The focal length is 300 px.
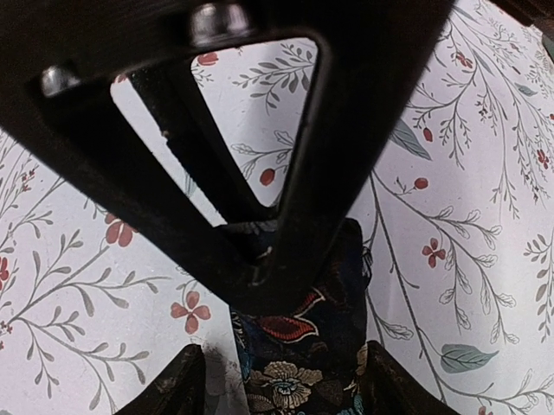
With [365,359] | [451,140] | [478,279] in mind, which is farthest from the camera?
[451,140]

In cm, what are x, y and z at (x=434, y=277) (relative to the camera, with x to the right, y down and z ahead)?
(6.7, 3.1, 11.2)

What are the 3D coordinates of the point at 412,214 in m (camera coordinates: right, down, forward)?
(0.059, 0.004, 0.122)

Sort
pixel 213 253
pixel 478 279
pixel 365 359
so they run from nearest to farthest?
pixel 213 253
pixel 365 359
pixel 478 279

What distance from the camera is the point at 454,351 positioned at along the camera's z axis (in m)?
0.10

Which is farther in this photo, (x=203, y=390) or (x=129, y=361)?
(x=129, y=361)

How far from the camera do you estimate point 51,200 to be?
0.11 meters

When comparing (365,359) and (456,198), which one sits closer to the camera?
(365,359)

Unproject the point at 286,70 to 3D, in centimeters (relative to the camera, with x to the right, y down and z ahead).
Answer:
(0.4, -7.2, 14.7)

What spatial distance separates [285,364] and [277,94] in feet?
0.39

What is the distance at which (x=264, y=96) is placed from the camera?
0.14 m

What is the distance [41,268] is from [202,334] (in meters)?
0.08

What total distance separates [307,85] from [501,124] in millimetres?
131

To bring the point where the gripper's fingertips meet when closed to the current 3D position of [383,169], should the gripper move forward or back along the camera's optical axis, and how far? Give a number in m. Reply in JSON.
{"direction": "forward", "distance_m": 0.035}

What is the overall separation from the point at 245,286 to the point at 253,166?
72 millimetres

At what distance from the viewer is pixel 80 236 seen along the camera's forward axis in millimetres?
108

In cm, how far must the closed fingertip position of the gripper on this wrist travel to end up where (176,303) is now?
4.4

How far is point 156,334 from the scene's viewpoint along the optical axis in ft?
0.32

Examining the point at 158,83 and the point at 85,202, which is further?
the point at 85,202

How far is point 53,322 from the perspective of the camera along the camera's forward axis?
0.09 m

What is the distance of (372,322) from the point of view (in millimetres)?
105

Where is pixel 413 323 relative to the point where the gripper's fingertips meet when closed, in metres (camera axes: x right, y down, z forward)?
(0.053, -0.004, 0.011)

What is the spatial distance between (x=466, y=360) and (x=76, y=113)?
152mm

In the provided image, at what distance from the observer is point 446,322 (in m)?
0.10

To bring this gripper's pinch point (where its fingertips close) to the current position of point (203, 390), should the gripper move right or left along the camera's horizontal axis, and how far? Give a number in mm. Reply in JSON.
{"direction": "left", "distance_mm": 22}

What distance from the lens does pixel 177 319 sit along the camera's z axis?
0.10 metres
